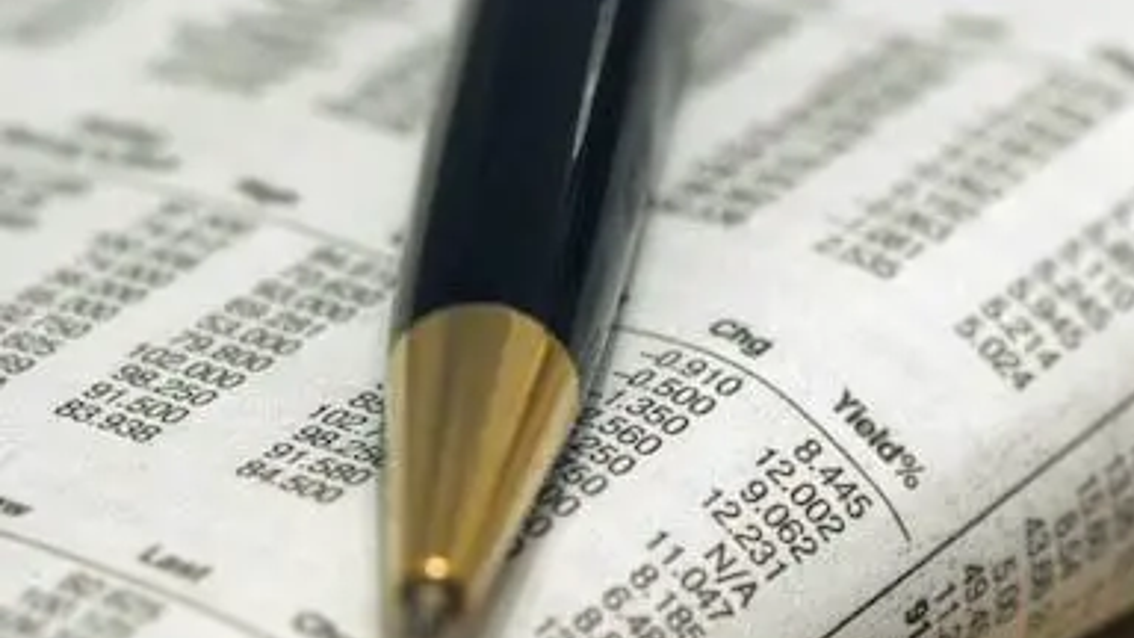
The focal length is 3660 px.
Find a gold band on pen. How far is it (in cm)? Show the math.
Location: (468, 450)
Opposite edges: (423, 636), (503, 308)
Size in the image = sqrt((503 - 423)^2 + (636 - 308)^2) = 338 px
True size ≈ 1.6 cm
Distance from the camera = focal length * true size / size in the image = 3660 * 1.6 / 338 = 17.3 cm
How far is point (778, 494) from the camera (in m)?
0.19
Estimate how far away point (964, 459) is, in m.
0.19
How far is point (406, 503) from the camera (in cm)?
17.4
